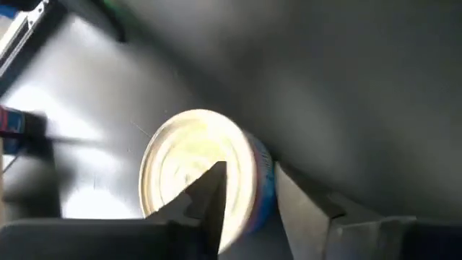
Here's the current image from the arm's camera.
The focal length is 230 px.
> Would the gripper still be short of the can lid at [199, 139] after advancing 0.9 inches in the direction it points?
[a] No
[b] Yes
[b] Yes
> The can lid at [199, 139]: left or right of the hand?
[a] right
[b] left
[b] left
